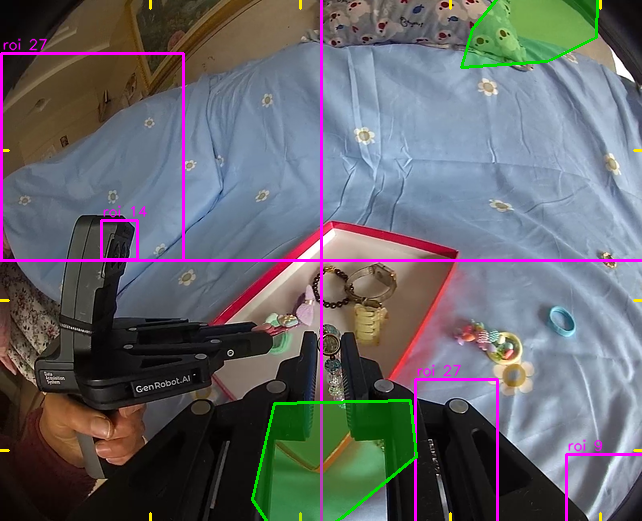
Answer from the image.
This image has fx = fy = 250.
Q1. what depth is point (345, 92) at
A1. About 46.6 cm.

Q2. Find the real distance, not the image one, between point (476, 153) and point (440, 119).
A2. About 10.8 cm.

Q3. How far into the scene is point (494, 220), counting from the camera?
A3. About 31.8 cm.

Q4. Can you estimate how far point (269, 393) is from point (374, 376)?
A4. About 3.7 cm.

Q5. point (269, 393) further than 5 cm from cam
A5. Yes.

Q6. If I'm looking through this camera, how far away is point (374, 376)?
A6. About 8.1 cm.

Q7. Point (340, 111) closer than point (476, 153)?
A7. No.

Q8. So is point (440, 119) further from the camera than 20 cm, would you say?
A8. Yes.

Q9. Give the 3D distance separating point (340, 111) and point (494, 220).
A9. About 41.3 cm.

